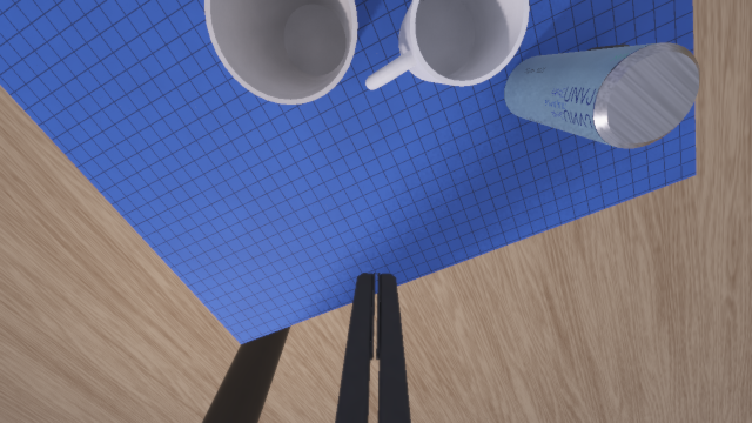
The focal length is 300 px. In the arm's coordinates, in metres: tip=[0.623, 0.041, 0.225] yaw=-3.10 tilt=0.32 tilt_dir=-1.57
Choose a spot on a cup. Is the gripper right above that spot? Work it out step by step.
Cup: pixel (284, 45)
Going straight down, the gripper lands at: (376, 158)
Gap right in the picture ~ -0.082 m
Gap up in the picture ~ 0.100 m
Picture right, in the arm's axes = (cos(yaw), sin(yaw)) = (cos(-3.10), sin(-3.10)) = (-0.999, -0.042)
Picture up, in the arm's axes = (-sin(yaw), cos(yaw)) = (0.042, -0.999)
Move = gap right * picture right + gap up * picture up = -0.082 * (-0.999, -0.042) + 0.100 * (0.042, -0.999) = (0.086, -0.096) m
Target = tip + move = (0.623, 0.041) + (0.086, -0.096) = (0.709, -0.055) m
Length of the move = sqrt(0.086**2 + (-0.096)**2) = 0.129 m
Lined up (within 0.02 m)? 0.129 >= 0.02, so no
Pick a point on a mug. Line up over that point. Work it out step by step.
Mug: pixel (456, 40)
Going straight down, the gripper lands at: (376, 158)
Gap right in the picture ~ 0.066 m
Gap up in the picture ~ 0.106 m
Picture right, in the arm's axes = (cos(yaw), sin(yaw)) = (cos(-3.10), sin(-3.10)) = (-0.999, -0.042)
Picture up, in the arm's axes = (-sin(yaw), cos(yaw)) = (0.042, -0.999)
Move = gap right * picture right + gap up * picture up = 0.066 * (-0.999, -0.042) + 0.106 * (0.042, -0.999) = (-0.061, -0.109) m
Target = tip + move = (0.623, 0.041) + (-0.061, -0.109) = (0.562, -0.068) m
Length of the move = sqrt((-0.061)**2 + (-0.109)**2) = 0.125 m
Lined up before moving (within 0.02 m)? 0.125 >= 0.02, so no
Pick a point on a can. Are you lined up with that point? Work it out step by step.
Can: pixel (608, 92)
Going straight down, the gripper lands at: (376, 158)
Gap right in the picture ~ 0.119 m
Gap up in the picture ~ 0.073 m
Picture right, in the arm's axes = (cos(yaw), sin(yaw)) = (cos(-3.10), sin(-3.10)) = (-0.999, -0.042)
Picture up, in the arm's axes = (-sin(yaw), cos(yaw)) = (0.042, -0.999)
Move = gap right * picture right + gap up * picture up = 0.119 * (-0.999, -0.042) + 0.073 * (0.042, -0.999) = (-0.116, -0.078) m
Target = tip + move = (0.623, 0.041) + (-0.116, -0.078) = (0.507, -0.037) m
Length of the move = sqrt((-0.116)**2 + (-0.078)**2) = 0.140 m
Lined up (within 0.02 m)? 0.140 >= 0.02, so no
